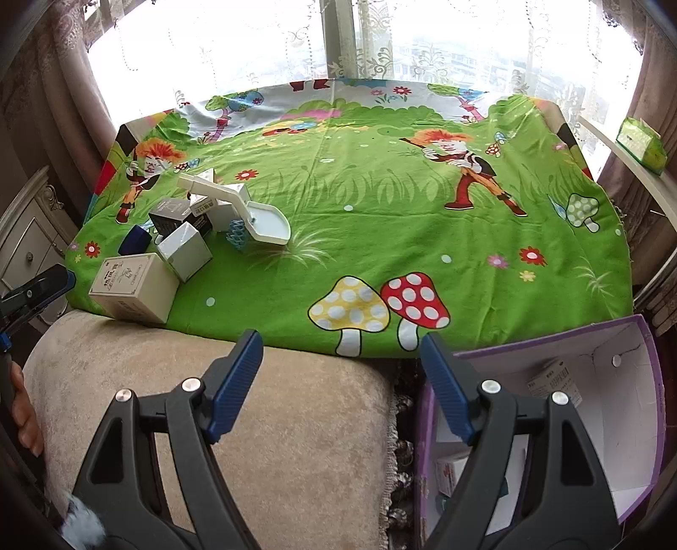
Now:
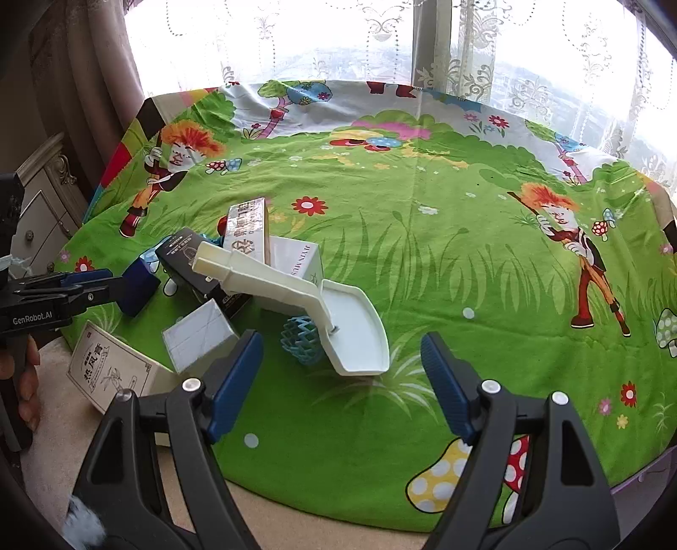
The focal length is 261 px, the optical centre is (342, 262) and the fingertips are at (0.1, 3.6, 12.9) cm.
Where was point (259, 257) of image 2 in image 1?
[209, 181]
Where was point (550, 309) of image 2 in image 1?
[423, 199]
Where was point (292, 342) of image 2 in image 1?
[231, 233]
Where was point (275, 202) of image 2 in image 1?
[224, 178]
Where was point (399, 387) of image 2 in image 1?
[299, 252]
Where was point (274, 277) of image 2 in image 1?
[213, 186]
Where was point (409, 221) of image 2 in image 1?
[311, 169]
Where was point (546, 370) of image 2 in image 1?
[415, 233]
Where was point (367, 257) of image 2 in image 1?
[281, 192]
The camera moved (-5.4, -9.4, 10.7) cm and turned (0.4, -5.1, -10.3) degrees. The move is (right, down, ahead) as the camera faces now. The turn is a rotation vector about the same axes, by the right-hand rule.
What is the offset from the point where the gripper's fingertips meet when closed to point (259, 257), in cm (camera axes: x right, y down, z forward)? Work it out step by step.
Same point in image 1: (209, 181)
Lens distortion: too large to triangulate
Depth ≈ 15.0 cm
Right of the camera ≈ -5.0 cm
Down from the camera ≈ -0.3 cm
Offset = (right, down, depth) − fingertips = (-5.0, -0.3, 15.0) − (0.1, 3.6, 12.9) = (-5.1, -3.9, 2.1) cm
If I closed now, would that point be between the fingertips? no
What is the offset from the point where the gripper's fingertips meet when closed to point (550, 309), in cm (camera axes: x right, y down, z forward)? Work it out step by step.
Same point in image 1: (423, 199)
Lens distortion: too large to triangulate
Depth ≈ 17.6 cm
Right of the camera ≈ 18.6 cm
Down from the camera ≈ 4.2 cm
Offset = (right, down, depth) − fingertips = (18.6, 4.2, 17.6) − (0.1, 3.6, 12.9) = (18.5, 0.6, 4.7) cm
If I closed now, would that point be between the fingertips? no
